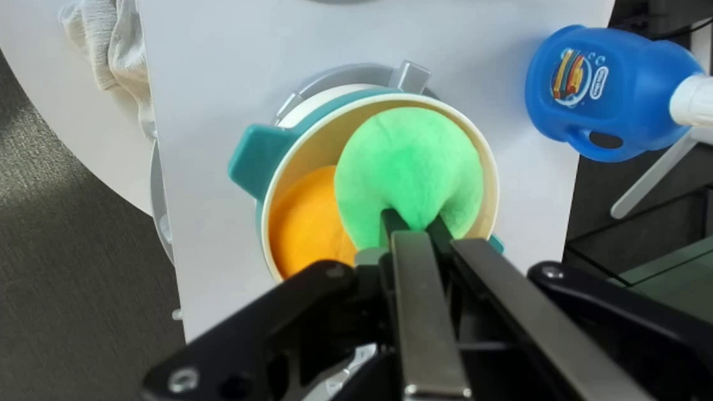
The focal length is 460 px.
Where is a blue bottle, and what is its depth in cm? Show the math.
Pixel: (616, 84)
Edges: (614, 161), (642, 37)
Span in pixels = sqrt((642 - 614)**2 + (161 - 37)**2) = 127 px
Actual span ~ 7.0 cm
Distance from the camera = focal length * actual span / span in pixels = 460 * 7.0 / 127 = 25.4 cm
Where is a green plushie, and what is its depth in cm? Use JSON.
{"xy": [408, 165], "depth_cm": 15.5}
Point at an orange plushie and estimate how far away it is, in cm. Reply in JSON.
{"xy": [310, 239], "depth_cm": 21.7}
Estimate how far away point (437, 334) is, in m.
0.087
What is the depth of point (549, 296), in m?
0.109
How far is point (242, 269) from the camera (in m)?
0.313
